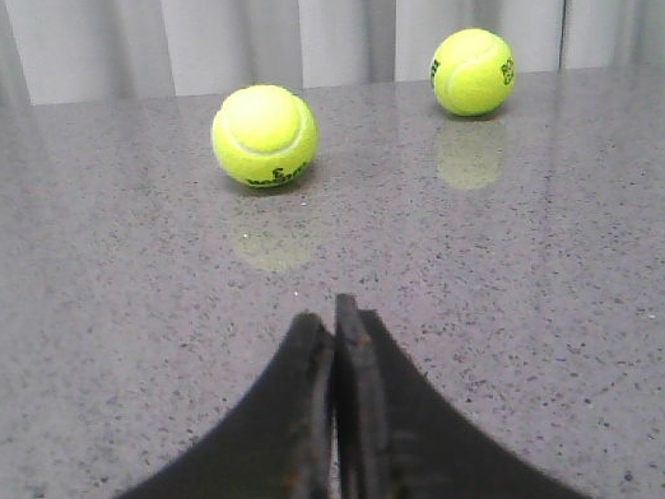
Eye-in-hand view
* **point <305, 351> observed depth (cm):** 10.4
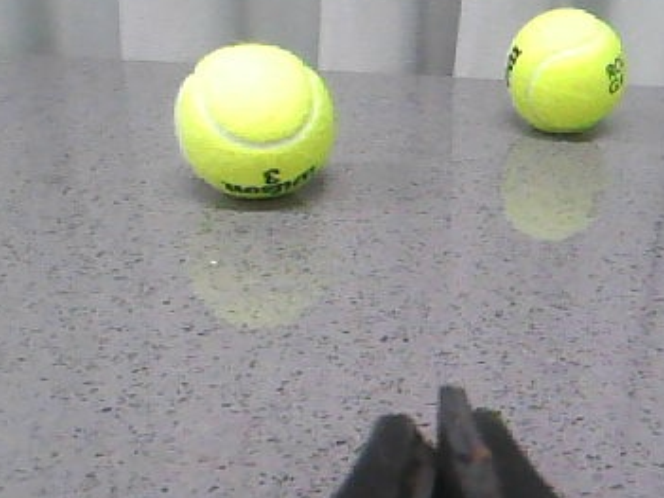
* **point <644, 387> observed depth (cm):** 27.7
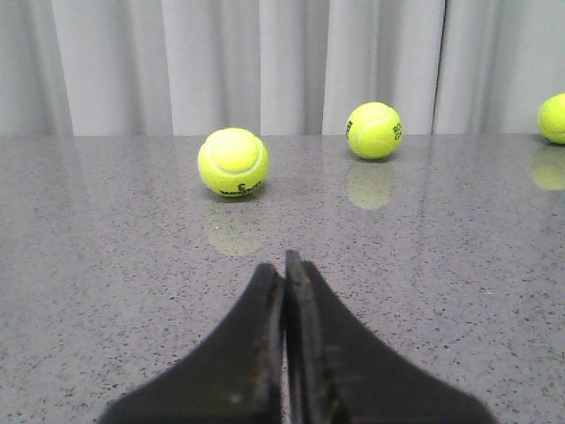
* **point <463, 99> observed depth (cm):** 62.8
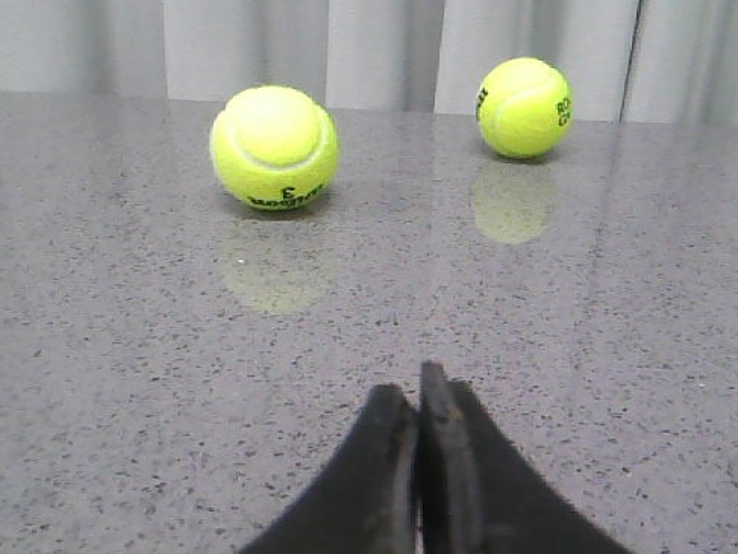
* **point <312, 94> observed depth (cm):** 65.3
